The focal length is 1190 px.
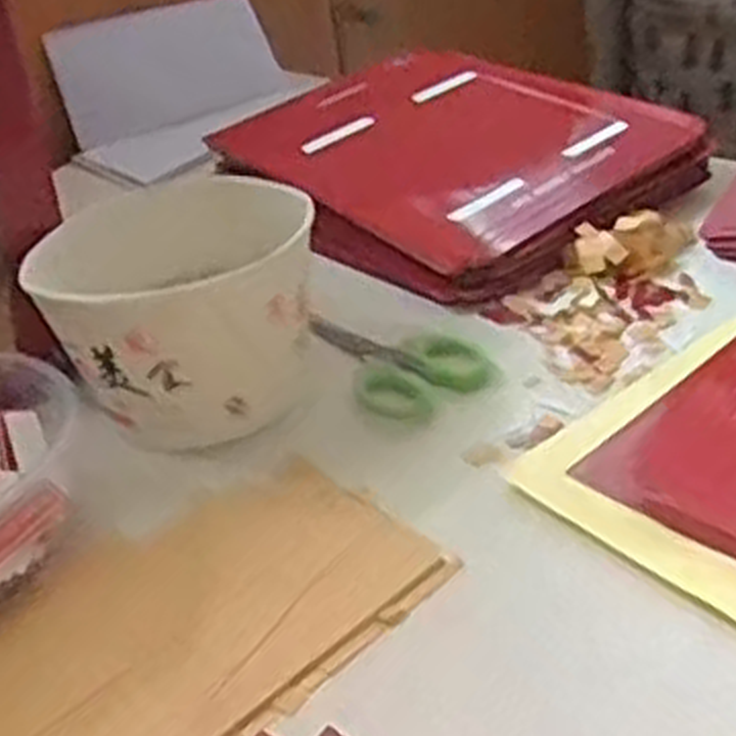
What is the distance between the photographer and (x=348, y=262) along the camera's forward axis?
707 mm

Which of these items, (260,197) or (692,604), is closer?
(692,604)

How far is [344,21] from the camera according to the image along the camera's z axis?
1.14m

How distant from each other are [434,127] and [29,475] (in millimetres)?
397

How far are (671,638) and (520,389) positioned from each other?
175 millimetres

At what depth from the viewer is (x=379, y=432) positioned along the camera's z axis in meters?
0.58

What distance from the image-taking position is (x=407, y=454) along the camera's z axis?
56.3 centimetres

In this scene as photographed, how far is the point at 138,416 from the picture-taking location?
580 mm

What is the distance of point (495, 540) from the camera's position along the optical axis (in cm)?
50.3

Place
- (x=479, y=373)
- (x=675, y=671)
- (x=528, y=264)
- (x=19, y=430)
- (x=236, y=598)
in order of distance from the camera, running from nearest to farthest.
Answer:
(x=675, y=671) → (x=236, y=598) → (x=19, y=430) → (x=479, y=373) → (x=528, y=264)

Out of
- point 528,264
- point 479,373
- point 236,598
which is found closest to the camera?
point 236,598

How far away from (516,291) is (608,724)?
28.0 centimetres

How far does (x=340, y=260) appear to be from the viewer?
710mm

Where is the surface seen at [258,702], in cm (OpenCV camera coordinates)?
(-4.0, 12.3, 45.3)

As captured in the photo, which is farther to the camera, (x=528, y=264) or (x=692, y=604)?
(x=528, y=264)

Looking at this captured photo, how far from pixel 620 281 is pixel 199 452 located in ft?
0.84

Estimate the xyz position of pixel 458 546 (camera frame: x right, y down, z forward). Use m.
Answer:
(0.039, 0.075, 0.506)

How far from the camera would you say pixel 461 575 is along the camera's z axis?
490 mm

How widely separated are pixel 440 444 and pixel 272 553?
0.10m

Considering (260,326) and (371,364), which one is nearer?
(260,326)

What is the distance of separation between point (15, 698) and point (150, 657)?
2.08 inches

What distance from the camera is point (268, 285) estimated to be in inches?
22.21

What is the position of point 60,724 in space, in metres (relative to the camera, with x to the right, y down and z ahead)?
(-0.114, 0.132, 0.457)
